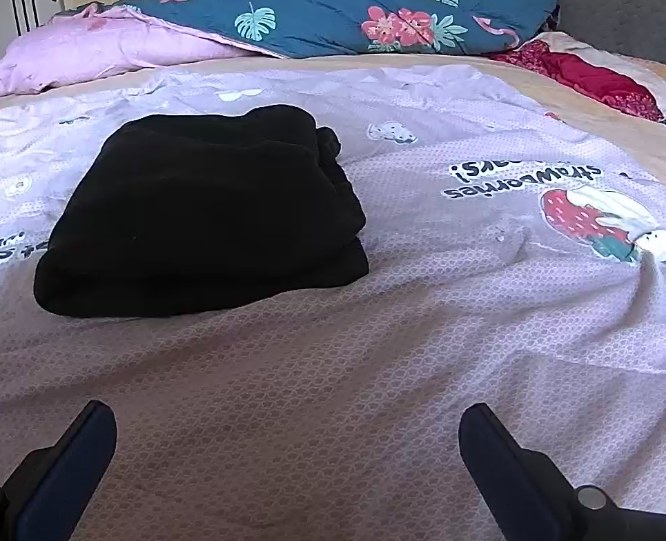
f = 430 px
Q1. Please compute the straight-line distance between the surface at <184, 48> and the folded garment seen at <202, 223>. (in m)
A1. ~1.053 m.

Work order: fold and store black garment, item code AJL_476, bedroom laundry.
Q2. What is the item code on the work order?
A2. The item code is AJL_476.

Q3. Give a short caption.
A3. Folded black fabric on a bed

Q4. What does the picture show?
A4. A folded black cloth item lies on a bed with a strawberry-patterned sheet, with two dark gripper fingers in the foreground.

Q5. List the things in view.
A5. Folded black cloth, printed bedsheet, blue floral fabric, pink fabric, red fabric, gripper fingers

